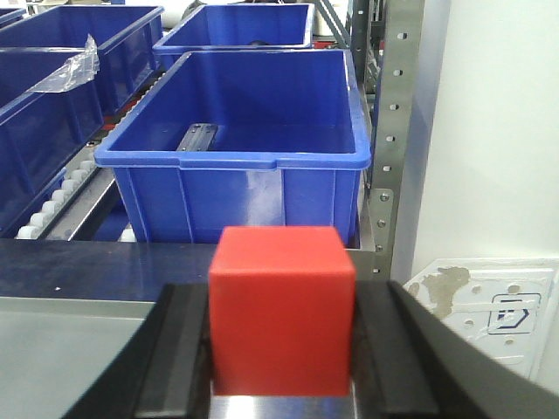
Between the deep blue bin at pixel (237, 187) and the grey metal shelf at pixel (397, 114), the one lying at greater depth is the grey metal shelf.
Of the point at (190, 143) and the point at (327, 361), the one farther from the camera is the point at (190, 143).
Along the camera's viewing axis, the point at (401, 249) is 88.3 centimeters out.
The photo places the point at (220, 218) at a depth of 58.1 centimeters.
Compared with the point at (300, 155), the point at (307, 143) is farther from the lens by 35.9 centimeters.
